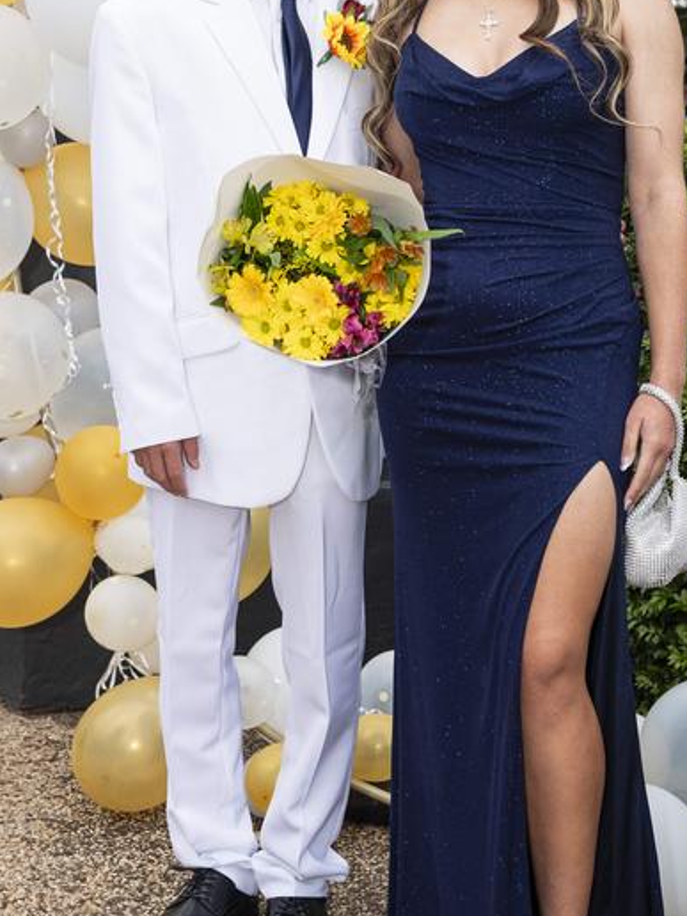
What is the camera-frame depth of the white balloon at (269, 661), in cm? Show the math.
Opposite edges: (275, 628), (280, 686)
Actual size across the view ≈ 14.2 cm
Apparent size = √((280 - 275)² + (686 - 628)²) = 58 px
Focal length ≈ 1650 px
Depth = focal length · actual size / apparent size = 1650 · 14.2 / 58 = 404.0 cm
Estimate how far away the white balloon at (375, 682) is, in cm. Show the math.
Opposite edges: (382, 652), (381, 713)
Actual size across the view ≈ 14.6 cm
Apparent size = √((382 - 381)² + (713 - 652)²) = 61 px
Depth = focal length · actual size / apparent size = 1650 · 14.6 / 61 = 394.9 cm
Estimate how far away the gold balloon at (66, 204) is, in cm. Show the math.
Opposite edges: (68, 142), (72, 266)
Actual size across the view ≈ 29.6 cm
Apparent size = √((72 - 68)² + (266 - 142)²) = 124 px
Depth = focal length · actual size / apparent size = 1650 · 29.6 / 124 = 393.9 cm
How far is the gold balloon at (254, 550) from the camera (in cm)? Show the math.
Opposite edges: (262, 510), (247, 599)
Actual size across the view ≈ 20.7 cm
Apparent size = √((262 - 247)² + (599 - 510)²) = 90 px
Depth = focal length · actual size / apparent size = 1650 · 20.7 / 90 = 379.5 cm
